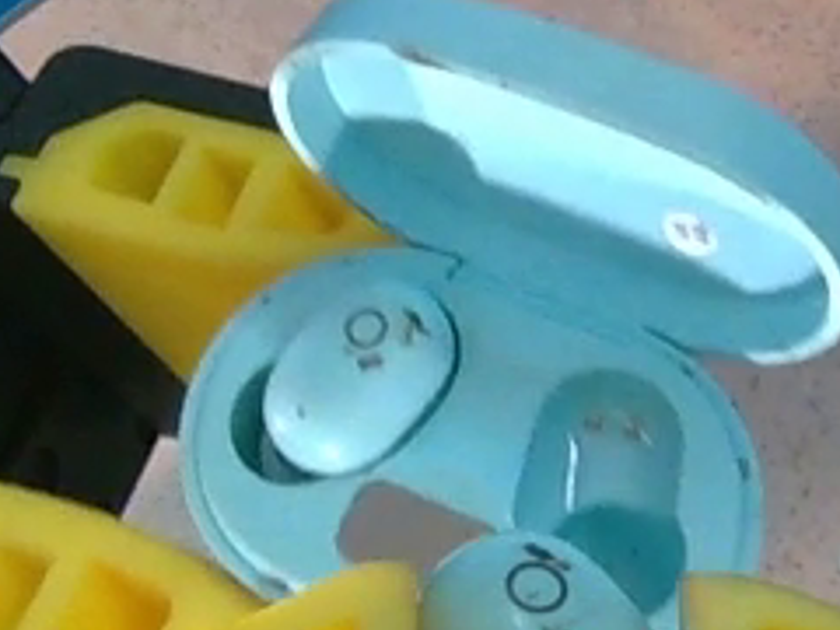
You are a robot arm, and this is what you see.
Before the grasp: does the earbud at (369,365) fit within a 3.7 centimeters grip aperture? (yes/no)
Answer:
yes
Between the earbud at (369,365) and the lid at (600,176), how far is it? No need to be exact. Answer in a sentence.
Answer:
In the real scene, the lid at (600,176) and the earbud at (369,365) are separated by 3 centimeters, point to point.
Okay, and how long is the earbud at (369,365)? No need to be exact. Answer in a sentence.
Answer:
The overall length of the earbud at (369,365) works out to 2 centimeters.
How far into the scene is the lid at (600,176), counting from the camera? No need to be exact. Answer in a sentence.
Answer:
The range from the camera to the lid at (600,176) is 13 centimeters.
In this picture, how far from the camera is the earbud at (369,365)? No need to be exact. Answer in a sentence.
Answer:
The earbud at (369,365) lies at roughly 13 centimeters from the camera.
